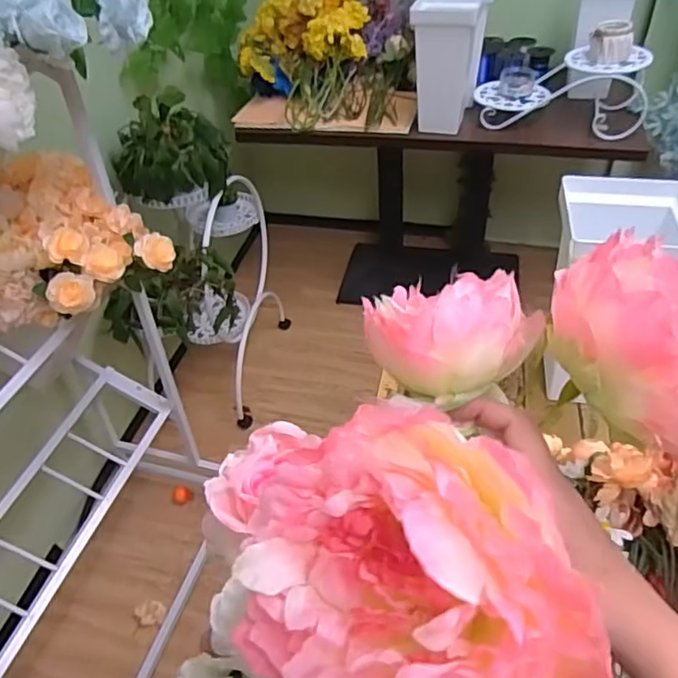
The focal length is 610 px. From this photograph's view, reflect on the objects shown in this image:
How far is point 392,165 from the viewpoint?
7.165 feet

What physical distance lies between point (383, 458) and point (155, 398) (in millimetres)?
1395

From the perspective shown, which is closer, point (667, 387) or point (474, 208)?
point (667, 387)

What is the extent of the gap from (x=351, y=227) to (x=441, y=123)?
2.440ft

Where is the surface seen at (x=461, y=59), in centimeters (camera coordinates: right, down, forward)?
(33.2, -75.7, 163.5)

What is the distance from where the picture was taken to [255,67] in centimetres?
191.4

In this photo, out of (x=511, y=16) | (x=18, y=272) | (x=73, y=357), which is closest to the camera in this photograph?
(x=18, y=272)

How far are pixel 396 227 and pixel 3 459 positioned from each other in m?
1.545

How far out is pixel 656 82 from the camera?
1940 mm

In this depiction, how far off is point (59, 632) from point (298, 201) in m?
1.626

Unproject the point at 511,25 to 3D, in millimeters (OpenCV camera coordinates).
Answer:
(616, -1122, 2158)

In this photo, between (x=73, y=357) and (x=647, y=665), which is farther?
(x=73, y=357)

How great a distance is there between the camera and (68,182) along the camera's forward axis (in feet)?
3.550

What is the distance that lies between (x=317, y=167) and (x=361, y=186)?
192 millimetres

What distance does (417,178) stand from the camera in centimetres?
227.0

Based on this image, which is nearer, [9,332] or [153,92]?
[9,332]

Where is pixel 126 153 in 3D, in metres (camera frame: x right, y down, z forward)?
(-0.535, -0.466, 1.512)

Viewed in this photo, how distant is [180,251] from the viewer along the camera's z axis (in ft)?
5.227

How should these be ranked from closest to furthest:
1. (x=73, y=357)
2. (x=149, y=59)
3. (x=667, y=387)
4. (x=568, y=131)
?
(x=667, y=387)
(x=73, y=357)
(x=149, y=59)
(x=568, y=131)

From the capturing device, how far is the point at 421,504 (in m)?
0.197

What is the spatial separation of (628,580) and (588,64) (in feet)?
5.519

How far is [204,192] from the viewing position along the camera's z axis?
5.134 feet

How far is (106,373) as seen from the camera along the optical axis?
1.453m
